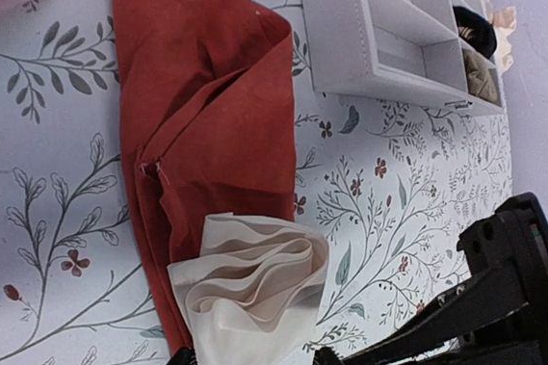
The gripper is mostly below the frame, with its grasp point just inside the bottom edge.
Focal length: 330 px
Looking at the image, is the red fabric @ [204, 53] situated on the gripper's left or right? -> Left.
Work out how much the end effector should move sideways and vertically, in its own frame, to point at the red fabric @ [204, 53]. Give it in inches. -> 1.0 in to the left; 3.4 in up.
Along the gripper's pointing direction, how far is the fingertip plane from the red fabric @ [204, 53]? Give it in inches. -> 4.1 in.
